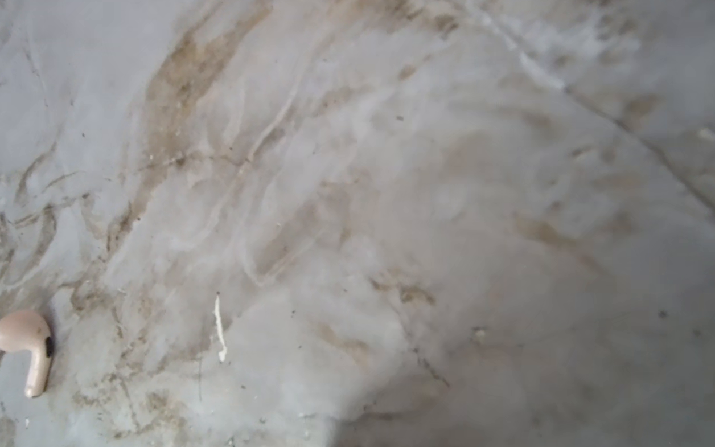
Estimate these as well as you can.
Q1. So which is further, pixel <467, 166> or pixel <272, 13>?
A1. pixel <272, 13>

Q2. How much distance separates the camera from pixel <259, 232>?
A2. about 4.3 inches

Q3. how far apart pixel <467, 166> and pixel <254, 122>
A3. about 2.4 inches

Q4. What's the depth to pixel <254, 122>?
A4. about 4.4 inches

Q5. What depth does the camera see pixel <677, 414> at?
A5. about 2.9 inches

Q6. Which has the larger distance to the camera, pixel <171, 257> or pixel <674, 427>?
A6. pixel <171, 257>

